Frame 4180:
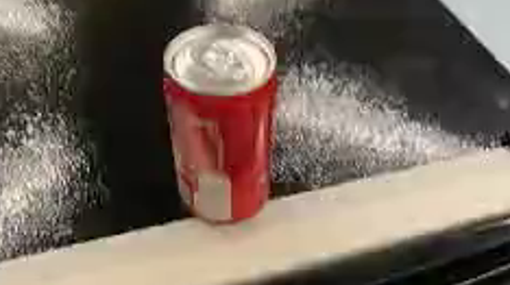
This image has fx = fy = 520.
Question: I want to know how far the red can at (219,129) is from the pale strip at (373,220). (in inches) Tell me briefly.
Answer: About 4.8 inches.

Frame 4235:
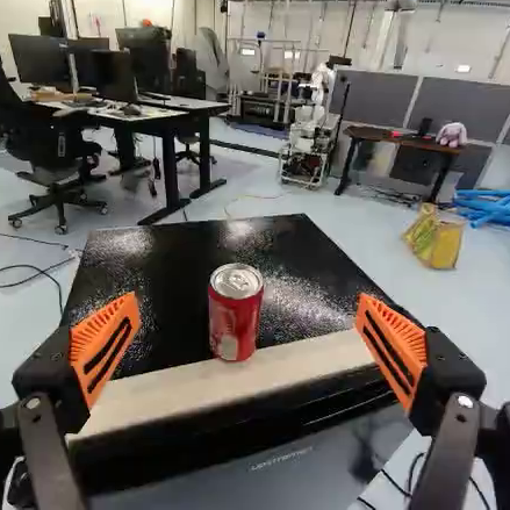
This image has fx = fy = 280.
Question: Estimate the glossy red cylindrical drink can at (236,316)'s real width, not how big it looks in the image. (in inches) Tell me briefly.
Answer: About 2.1 inches, judging by the image.

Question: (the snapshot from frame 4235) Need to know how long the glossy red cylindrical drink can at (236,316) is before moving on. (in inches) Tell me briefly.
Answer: 4.3 inches end to end.

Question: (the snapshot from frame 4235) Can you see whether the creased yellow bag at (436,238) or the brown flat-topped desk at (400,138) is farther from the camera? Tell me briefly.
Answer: The brown flat-topped desk sits farther back.

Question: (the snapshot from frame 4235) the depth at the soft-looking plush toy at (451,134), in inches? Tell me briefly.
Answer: Estimated at 96.2 inches.

